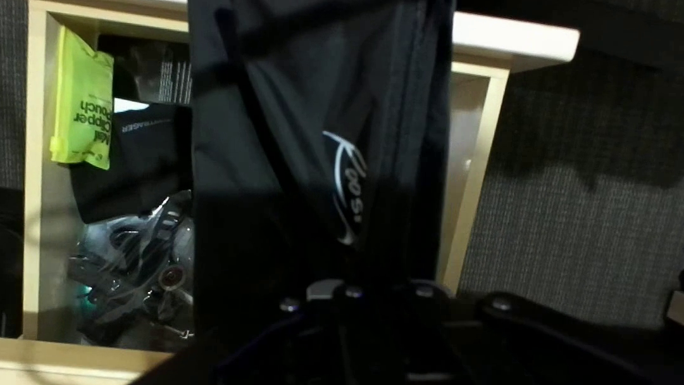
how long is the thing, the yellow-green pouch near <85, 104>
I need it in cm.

About 9.3 cm.

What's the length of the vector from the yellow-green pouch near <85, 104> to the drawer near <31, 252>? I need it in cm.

About 12.0 cm.

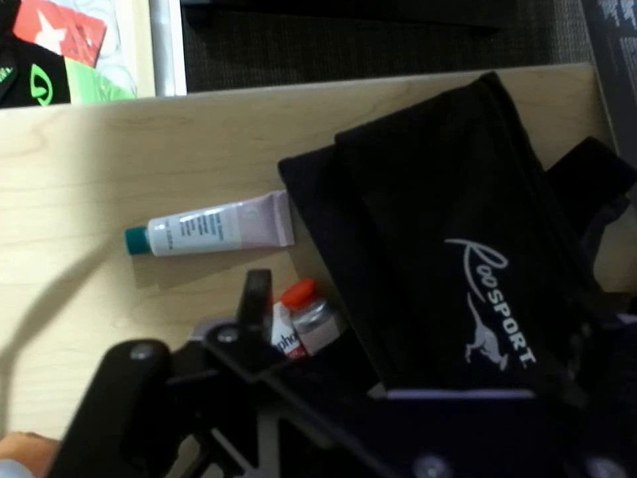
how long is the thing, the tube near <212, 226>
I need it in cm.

About 6.1 cm.

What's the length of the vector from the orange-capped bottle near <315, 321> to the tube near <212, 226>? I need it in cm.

About 5.8 cm.

